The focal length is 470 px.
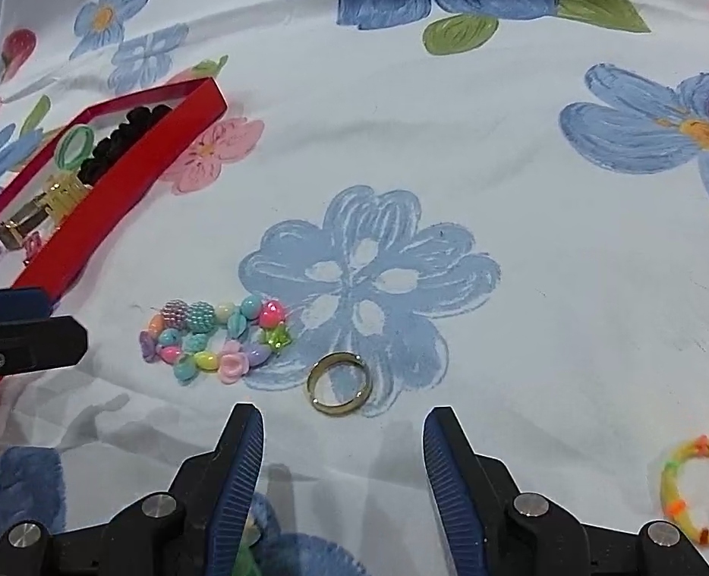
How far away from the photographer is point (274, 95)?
1.001 ft

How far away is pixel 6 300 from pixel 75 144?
0.777 feet

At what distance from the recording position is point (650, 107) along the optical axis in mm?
215

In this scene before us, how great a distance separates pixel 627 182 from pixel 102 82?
0.524m

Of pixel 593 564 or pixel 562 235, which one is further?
pixel 562 235

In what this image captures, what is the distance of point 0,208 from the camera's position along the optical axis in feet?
1.149

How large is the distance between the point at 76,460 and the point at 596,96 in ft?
1.041

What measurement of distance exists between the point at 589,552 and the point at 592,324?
0.102m

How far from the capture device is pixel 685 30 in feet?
0.861

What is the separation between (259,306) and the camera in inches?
7.63

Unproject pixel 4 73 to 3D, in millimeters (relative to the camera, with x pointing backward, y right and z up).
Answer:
(-578, -601, 379)

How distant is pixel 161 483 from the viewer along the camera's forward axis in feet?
0.474

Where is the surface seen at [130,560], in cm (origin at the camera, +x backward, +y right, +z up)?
(-6.0, -3.6, -4.4)

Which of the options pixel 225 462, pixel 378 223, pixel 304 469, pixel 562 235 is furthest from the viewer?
pixel 378 223

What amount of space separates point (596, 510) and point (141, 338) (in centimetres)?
19.3

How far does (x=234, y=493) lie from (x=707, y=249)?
0.187m

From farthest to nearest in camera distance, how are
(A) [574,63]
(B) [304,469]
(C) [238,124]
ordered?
(C) [238,124] > (A) [574,63] > (B) [304,469]

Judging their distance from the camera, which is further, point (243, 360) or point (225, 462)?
point (243, 360)

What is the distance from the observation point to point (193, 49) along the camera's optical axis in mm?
410

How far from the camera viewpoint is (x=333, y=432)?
0.494 feet

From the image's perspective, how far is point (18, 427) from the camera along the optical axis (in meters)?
0.176

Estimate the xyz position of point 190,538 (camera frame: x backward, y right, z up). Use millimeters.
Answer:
(-70, -29, -44)

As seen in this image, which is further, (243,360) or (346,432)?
(243,360)
